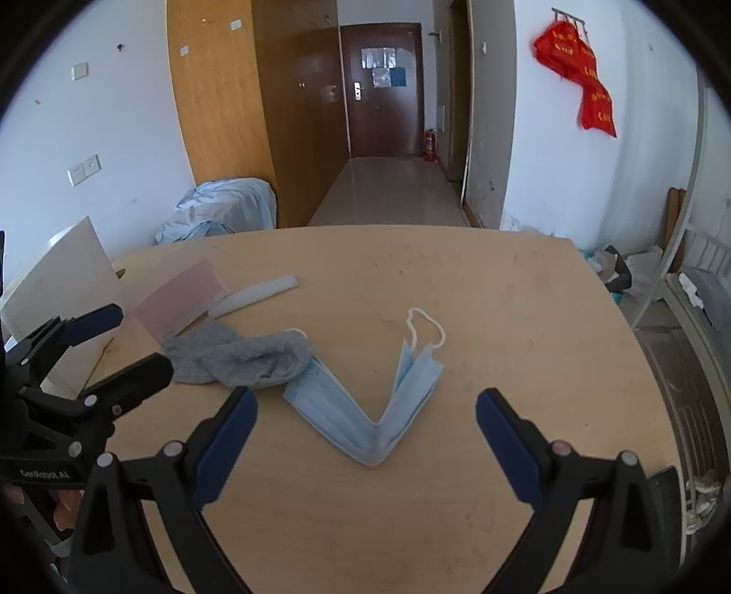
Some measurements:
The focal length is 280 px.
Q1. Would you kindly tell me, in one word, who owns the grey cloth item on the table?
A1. Unknown

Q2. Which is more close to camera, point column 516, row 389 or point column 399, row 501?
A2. point column 399, row 501

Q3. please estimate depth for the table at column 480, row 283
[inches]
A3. approximately 11.6 inches

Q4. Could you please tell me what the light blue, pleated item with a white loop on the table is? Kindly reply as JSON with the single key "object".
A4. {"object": "face mask"}

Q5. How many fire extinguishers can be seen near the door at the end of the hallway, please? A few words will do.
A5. One fire extinguisher

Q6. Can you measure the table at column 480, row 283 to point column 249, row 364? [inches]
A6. approximately 9.8 inches

